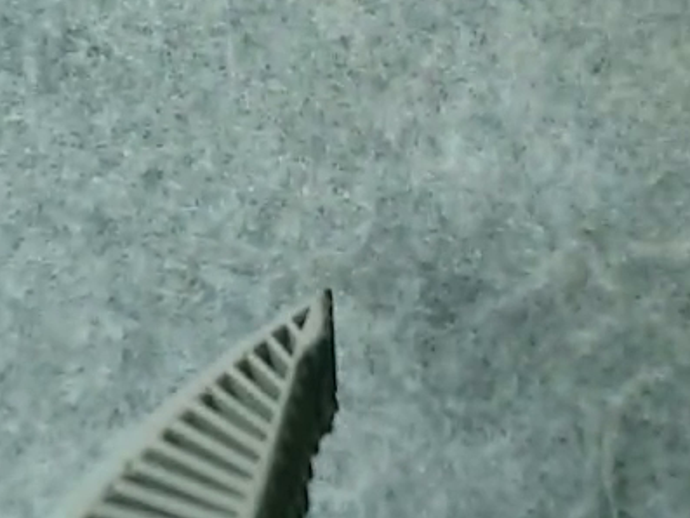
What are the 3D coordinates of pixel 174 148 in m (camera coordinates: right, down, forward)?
(-0.038, -0.025, 0.179)

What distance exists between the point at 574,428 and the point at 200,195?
96 mm

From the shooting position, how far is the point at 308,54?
176mm

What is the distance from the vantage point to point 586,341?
16.7 centimetres

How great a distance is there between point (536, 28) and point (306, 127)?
0.06 metres

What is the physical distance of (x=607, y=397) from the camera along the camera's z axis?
0.546ft

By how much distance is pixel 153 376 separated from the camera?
0.17 metres

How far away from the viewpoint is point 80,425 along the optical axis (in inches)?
6.80

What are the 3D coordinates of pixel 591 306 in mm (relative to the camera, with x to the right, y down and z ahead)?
(54, 11, 168)

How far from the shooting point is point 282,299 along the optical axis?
0.565ft

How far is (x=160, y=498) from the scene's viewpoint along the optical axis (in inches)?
3.41

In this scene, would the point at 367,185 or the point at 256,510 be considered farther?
the point at 367,185

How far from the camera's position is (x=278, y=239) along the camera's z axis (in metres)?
0.17

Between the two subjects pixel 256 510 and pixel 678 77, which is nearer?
pixel 256 510

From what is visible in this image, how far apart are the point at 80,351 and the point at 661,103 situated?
0.456 ft

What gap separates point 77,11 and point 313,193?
2.72 inches

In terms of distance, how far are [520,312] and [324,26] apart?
77 millimetres

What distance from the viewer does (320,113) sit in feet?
0.57

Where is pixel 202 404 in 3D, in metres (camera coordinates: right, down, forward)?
(-0.018, 0.018, 0.101)

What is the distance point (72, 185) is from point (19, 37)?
0.119ft
